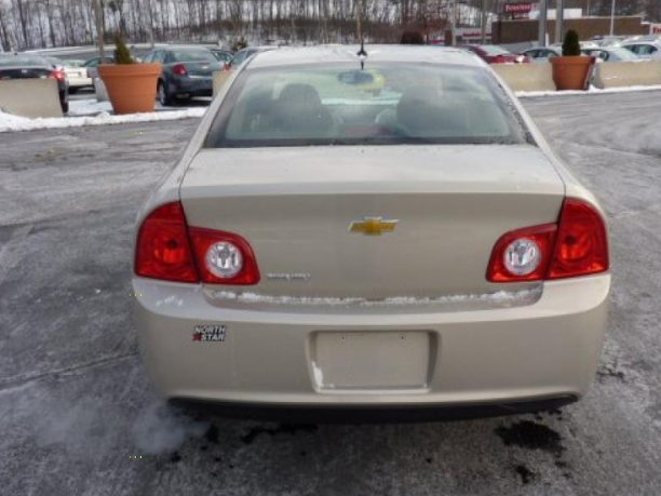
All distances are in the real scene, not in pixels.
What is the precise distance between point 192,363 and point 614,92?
20765 mm

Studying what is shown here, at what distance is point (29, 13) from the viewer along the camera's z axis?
215ft

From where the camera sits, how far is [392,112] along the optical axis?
9.61ft

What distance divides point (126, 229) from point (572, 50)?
18571 mm

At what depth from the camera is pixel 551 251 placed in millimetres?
2216

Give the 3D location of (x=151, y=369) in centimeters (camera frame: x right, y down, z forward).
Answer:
(-62, 42, 231)

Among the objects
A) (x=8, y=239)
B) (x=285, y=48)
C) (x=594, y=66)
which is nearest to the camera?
(x=285, y=48)

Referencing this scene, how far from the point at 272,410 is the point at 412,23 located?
68.4 meters

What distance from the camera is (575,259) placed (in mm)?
2251

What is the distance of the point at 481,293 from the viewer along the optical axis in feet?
7.25

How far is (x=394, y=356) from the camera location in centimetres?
218

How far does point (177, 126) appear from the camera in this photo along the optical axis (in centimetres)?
1341

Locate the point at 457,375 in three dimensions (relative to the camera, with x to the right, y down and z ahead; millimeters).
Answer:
(423, 424, 2176)

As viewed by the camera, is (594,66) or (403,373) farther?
(594,66)

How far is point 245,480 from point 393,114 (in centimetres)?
165

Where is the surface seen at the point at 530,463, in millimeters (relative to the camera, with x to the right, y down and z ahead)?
(788, 845, 2567)

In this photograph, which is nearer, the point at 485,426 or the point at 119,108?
the point at 485,426

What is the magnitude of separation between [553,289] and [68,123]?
13.8 meters

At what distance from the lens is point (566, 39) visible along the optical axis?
68.9 feet

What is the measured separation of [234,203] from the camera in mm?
2166

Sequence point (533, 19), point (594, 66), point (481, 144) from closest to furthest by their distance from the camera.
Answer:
point (481, 144), point (594, 66), point (533, 19)

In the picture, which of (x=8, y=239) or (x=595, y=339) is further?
(x=8, y=239)

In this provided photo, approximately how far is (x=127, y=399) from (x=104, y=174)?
592 centimetres
